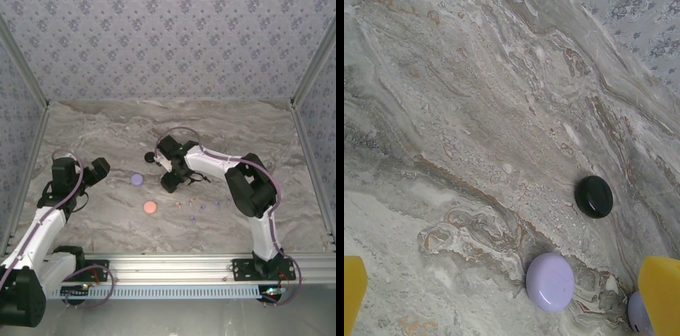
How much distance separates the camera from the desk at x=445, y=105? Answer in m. 0.246 m.
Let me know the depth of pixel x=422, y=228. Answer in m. 0.204 m.
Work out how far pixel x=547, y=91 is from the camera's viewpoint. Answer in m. 0.338 m.
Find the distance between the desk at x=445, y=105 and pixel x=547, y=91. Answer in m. 0.143 m.
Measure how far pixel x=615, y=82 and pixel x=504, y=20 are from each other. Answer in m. 0.215 m.
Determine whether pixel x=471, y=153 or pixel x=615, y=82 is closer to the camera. Pixel x=471, y=153.
